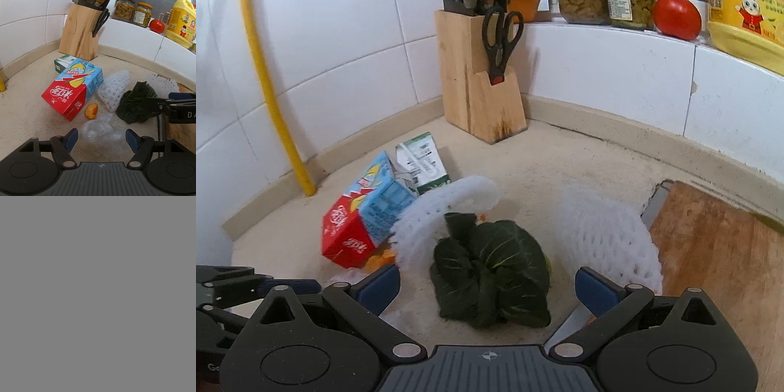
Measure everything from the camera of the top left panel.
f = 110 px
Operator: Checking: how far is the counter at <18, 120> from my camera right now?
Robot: Depth: 17.9 cm.
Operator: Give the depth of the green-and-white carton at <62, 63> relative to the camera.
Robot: Maybe 28.3 cm.
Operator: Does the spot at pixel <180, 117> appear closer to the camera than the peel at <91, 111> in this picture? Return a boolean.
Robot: true
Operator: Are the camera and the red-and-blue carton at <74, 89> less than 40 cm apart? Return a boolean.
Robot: true
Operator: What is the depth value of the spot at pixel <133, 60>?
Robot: That's 45.2 cm.
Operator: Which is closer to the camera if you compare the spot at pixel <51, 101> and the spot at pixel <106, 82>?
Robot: The spot at pixel <51, 101> sits closer.
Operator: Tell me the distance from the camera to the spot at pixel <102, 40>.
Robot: Roughly 45.2 cm from the viewpoint.
